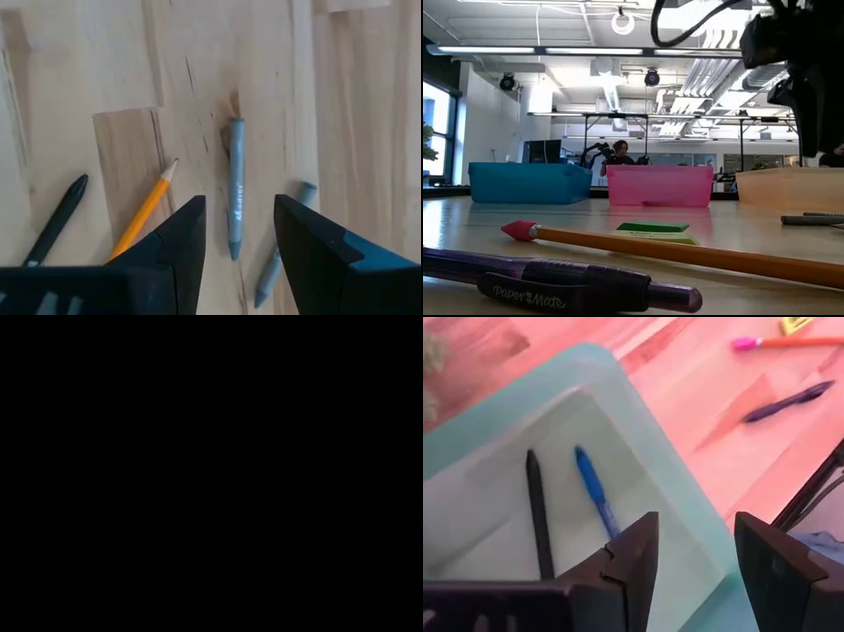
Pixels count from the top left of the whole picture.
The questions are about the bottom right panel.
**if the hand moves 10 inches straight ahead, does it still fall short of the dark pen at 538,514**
No

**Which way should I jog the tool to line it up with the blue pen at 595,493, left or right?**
left

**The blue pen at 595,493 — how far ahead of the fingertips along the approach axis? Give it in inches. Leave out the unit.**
4.7

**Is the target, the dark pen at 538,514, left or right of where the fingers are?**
left

